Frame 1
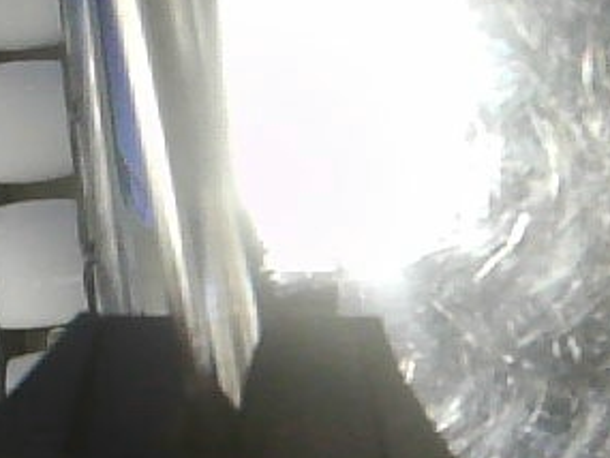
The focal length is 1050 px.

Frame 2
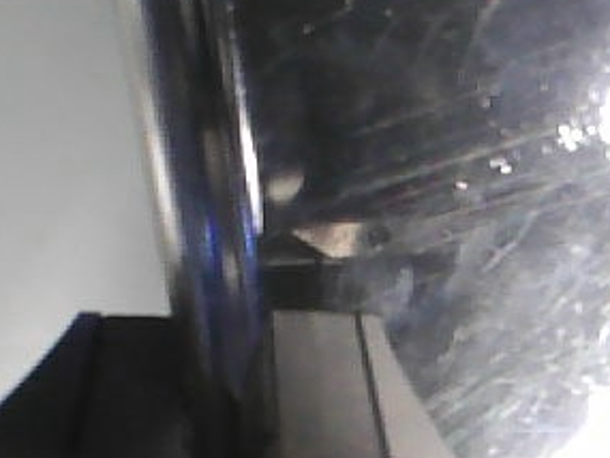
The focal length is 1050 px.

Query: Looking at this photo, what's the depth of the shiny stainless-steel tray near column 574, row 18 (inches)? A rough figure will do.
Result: 6 inches
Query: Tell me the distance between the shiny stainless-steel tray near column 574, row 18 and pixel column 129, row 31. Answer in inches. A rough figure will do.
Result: 3 inches
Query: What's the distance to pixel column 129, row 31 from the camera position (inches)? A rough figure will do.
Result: 4 inches
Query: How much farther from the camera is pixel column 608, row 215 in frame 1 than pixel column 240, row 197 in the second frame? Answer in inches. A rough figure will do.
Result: 4 inches
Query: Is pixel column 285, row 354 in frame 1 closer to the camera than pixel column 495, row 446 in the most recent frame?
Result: Yes
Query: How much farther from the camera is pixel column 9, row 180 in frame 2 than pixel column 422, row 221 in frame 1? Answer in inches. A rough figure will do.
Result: 31 inches
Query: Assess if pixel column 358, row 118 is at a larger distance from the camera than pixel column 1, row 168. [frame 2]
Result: No
